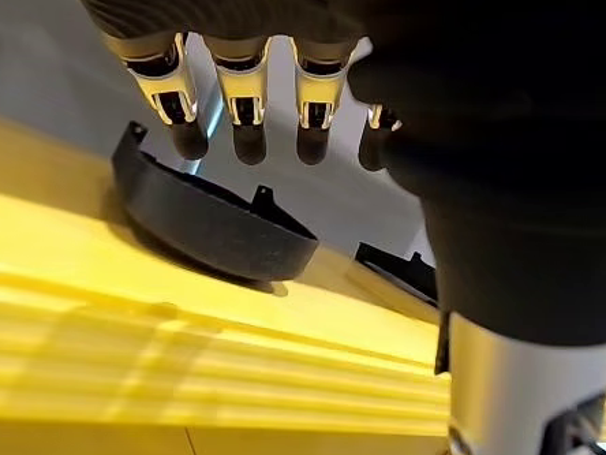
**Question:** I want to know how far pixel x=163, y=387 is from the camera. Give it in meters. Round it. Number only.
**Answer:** 0.17

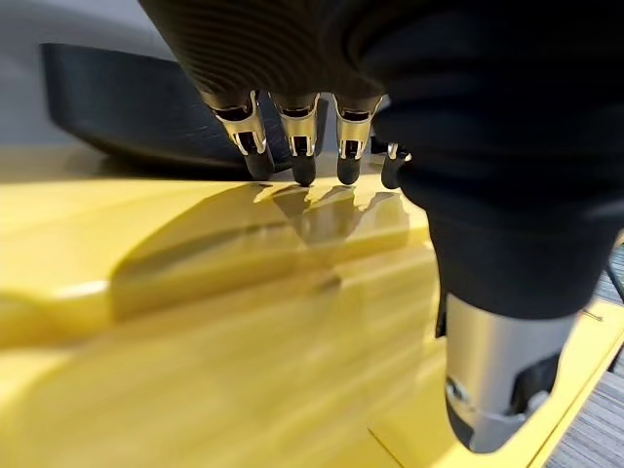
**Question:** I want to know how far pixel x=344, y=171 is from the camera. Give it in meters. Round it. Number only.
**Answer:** 0.19

